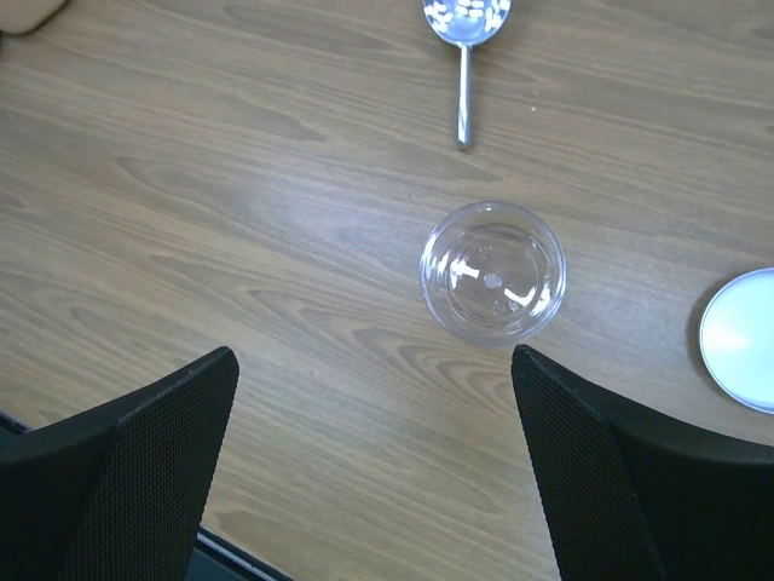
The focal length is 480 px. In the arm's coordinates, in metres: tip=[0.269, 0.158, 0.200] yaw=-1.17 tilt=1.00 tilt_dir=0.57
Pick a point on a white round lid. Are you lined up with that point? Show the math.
White round lid: pixel (740, 343)
Going straight down, the gripper lands at: (448, 349)
Gap right in the image ≈ 0.179 m
Gap up in the image ≈ 0.002 m
Image right, in the arm's axes = (cos(yaw), sin(yaw)) = (cos(-1.17), sin(-1.17)) = (0.390, -0.921)
Image up, in the arm's axes = (-sin(yaw), cos(yaw)) = (0.921, 0.390)
Move = gap right × image right + gap up × image up = 0.179 × (0.390, -0.921) + 0.002 × (0.921, 0.390) = (0.072, -0.164) m
Goal = tip + move = (0.269, 0.158) + (0.072, -0.164) = (0.341, -0.006) m
Length of the move = √(0.072² + (-0.164)²) = 0.179 m
Lined up (within 0.02 m)? 0.179 ≥ 0.02, so no
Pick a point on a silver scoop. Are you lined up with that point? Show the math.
Silver scoop: pixel (466, 24)
Going straight down, the gripper lands at: (448, 349)
Gap right in the image ≈ 0.022 m
Gap up in the image ≈ 0.211 m
Image right, in the arm's axes = (cos(yaw), sin(yaw)) = (cos(-1.17), sin(-1.17)) = (0.390, -0.921)
Image up, in the arm's axes = (-sin(yaw), cos(yaw)) = (0.921, 0.390)
Move = gap right × image right + gap up × image up = 0.022 × (0.390, -0.921) + 0.211 × (0.921, 0.390) = (0.203, 0.062) m
Goal = tip + move = (0.269, 0.158) + (0.203, 0.062) = (0.472, 0.220) m
Length of the move = √(0.203² + 0.062²) = 0.212 m
Lined up (within 0.02 m)? 0.212 ≥ 0.02, so no
